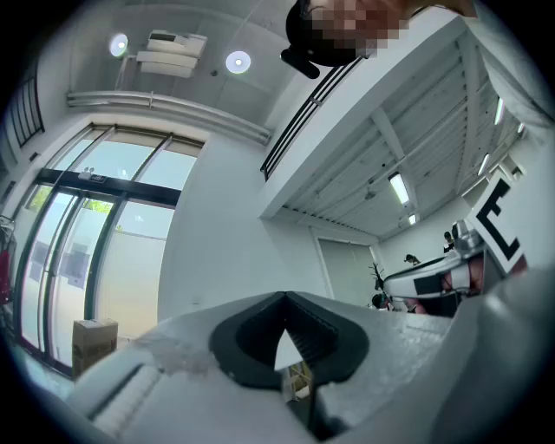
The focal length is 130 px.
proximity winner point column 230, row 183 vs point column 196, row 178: Point column 196, row 178.
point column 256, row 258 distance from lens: 1.64m.
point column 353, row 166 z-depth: 1.64m.
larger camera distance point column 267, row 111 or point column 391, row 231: Point column 391, row 231.
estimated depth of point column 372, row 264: 3.86m.
